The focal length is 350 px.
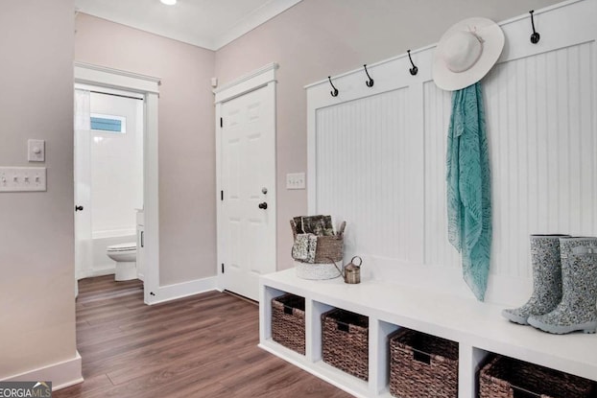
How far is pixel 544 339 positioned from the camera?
1288 mm

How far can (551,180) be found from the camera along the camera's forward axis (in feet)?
5.09

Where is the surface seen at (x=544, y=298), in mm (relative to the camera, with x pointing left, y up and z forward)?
(-988, -400, 1426)

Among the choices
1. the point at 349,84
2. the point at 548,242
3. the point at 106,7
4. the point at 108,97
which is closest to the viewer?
the point at 548,242

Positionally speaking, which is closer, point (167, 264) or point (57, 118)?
point (57, 118)

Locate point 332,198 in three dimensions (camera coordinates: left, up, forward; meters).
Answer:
(-0.24, 0.01, 2.47)

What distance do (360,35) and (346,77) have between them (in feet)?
0.89

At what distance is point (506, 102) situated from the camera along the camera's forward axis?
1669 millimetres

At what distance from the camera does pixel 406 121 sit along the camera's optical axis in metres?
2.03

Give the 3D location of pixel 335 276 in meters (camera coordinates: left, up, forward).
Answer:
(-0.23, -0.48, 2.21)

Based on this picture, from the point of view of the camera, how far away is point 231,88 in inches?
133

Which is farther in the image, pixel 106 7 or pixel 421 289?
pixel 106 7

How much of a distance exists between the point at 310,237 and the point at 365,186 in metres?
0.48

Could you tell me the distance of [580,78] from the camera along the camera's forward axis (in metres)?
1.47

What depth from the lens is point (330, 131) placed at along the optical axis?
2.46m

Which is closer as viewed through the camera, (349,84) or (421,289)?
(421,289)

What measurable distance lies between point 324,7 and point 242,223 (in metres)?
1.94

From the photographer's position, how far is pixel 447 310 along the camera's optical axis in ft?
5.32

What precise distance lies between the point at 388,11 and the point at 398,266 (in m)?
1.52

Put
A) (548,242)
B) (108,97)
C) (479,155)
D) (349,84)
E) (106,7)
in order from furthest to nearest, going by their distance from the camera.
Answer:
(108,97)
(106,7)
(349,84)
(479,155)
(548,242)

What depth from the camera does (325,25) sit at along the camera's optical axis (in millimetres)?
2492

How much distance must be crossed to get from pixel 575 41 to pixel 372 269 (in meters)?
1.49

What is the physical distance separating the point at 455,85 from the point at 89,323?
2.98 metres
